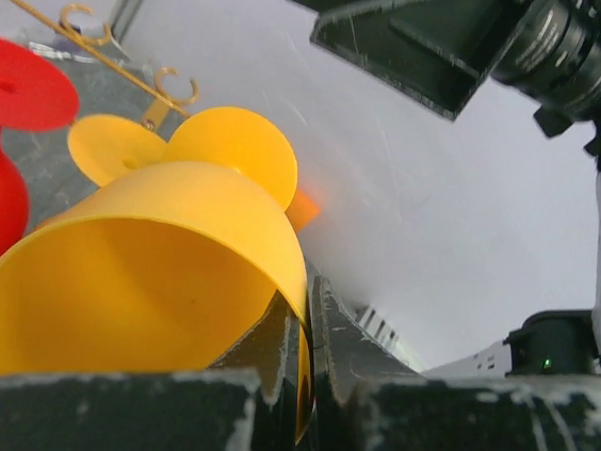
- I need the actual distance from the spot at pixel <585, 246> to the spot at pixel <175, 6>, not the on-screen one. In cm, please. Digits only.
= 79.6
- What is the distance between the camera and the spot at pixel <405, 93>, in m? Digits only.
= 0.224
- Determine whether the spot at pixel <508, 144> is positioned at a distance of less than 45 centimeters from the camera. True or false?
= False
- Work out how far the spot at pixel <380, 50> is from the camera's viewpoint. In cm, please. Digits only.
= 21.5
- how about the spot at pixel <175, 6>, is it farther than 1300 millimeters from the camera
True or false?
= False
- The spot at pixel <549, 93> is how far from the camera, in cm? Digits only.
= 27.8
